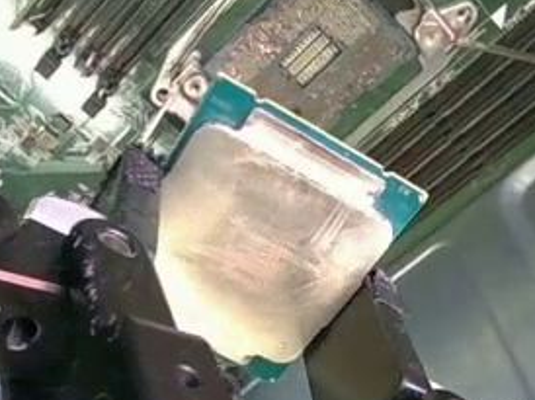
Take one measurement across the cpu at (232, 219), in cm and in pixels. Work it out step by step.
True size ≈ 4.2 cm
Edges: (163, 178), (354, 292)
Size in the image = √((354 − 163)² + (292 − 178)²) = 222 px
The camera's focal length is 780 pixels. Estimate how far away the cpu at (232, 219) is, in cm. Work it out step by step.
Depth = focal length × true size / size in the image = 780 × 4.2 / 222 = 14.8 cm
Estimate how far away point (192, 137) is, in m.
0.132
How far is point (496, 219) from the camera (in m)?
0.295
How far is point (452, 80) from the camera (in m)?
0.281
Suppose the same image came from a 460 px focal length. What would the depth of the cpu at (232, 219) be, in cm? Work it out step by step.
Depth = focal length × true size / size in the image = 460 × 4.2 / 222 = 8.7 cm
